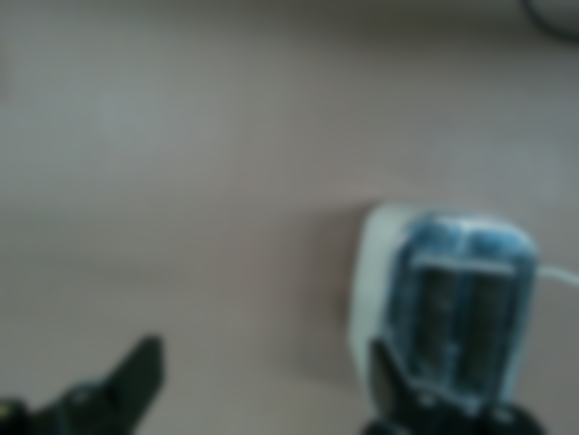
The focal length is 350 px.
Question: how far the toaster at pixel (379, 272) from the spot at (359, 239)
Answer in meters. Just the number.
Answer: 0.145

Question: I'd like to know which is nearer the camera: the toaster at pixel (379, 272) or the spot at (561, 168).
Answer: toaster at pixel (379, 272)

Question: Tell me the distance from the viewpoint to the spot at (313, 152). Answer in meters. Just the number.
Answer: 0.516

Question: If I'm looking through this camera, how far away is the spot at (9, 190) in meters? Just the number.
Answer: 0.525

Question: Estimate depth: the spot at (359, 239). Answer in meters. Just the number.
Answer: 0.531

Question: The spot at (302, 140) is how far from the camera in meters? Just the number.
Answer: 0.513

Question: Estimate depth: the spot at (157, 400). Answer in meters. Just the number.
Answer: 0.566

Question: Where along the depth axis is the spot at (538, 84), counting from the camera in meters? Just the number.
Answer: 0.502

